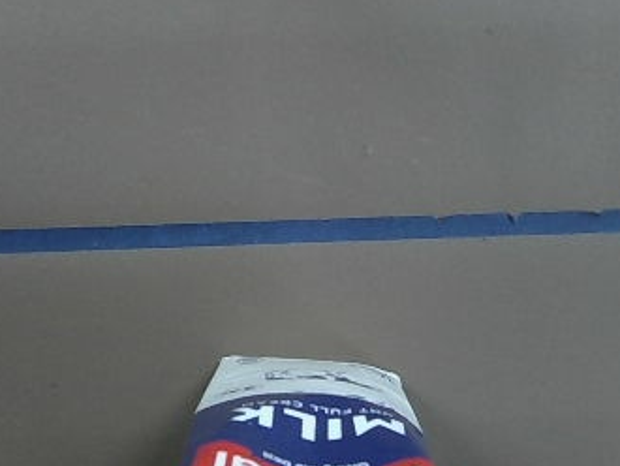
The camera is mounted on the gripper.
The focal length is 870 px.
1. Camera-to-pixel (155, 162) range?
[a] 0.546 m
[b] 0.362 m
[b] 0.362 m
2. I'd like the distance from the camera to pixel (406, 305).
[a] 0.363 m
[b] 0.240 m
[a] 0.363 m
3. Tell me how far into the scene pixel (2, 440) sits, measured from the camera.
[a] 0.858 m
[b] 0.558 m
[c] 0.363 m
[c] 0.363 m
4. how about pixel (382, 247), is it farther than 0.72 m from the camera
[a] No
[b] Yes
[a] No
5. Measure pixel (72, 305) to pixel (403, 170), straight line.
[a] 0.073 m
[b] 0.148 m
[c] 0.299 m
[b] 0.148 m
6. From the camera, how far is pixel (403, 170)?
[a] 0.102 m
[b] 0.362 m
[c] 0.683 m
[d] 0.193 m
[b] 0.362 m
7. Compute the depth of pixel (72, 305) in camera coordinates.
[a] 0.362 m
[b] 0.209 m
[a] 0.362 m
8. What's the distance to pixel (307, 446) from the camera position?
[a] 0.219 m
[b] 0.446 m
[a] 0.219 m
